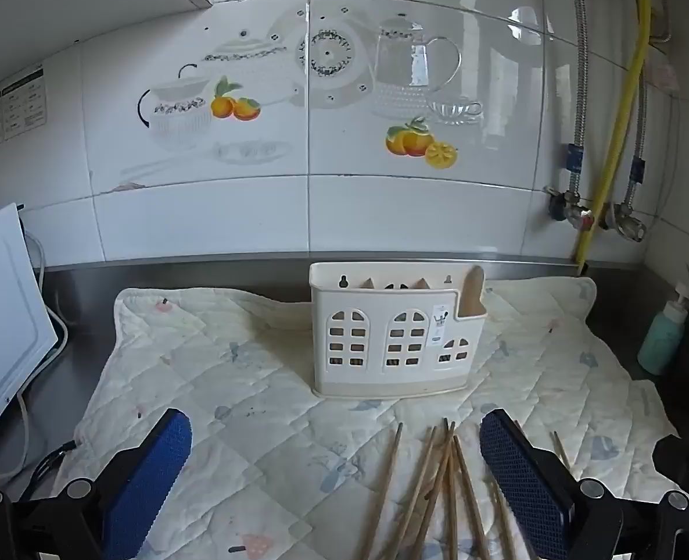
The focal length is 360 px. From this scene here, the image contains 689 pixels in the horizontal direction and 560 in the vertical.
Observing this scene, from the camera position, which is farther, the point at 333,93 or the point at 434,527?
the point at 333,93

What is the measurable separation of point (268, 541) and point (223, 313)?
0.32 meters

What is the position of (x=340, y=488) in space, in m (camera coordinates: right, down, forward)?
(-0.003, 0.189, 0.288)

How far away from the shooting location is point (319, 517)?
258mm

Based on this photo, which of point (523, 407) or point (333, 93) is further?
point (333, 93)

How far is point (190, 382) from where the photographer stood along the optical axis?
404 millimetres

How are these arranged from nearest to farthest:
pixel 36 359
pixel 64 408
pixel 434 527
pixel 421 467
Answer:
pixel 434 527 < pixel 421 467 < pixel 64 408 < pixel 36 359

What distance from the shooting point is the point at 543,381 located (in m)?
0.42

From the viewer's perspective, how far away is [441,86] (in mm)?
410

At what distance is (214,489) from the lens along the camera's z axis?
0.27 meters

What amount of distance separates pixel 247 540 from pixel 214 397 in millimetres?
187

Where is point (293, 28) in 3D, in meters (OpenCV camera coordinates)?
(-0.060, -0.317, 0.366)

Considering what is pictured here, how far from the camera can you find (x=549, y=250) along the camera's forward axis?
52.3cm

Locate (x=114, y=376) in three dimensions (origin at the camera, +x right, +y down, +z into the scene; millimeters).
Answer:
(-311, 124, 398)

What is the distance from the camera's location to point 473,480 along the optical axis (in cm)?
29.1

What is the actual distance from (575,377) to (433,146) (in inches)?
14.87

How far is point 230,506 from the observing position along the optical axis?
259 millimetres

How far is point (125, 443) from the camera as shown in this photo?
0.999 feet

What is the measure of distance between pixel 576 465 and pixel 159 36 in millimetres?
721

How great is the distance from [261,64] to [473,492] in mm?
529

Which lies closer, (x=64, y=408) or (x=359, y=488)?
(x=359, y=488)

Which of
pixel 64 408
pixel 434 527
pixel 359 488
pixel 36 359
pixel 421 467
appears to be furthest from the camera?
pixel 36 359

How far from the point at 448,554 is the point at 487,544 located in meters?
0.04
